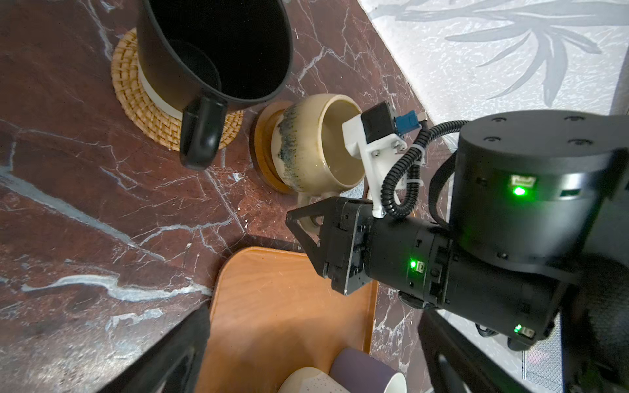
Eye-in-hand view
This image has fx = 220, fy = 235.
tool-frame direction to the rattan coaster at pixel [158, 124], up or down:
up
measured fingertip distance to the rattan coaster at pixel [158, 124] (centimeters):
19.4
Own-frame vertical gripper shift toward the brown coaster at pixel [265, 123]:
up
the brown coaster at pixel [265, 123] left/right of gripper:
left
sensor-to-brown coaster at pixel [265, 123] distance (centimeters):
25.3
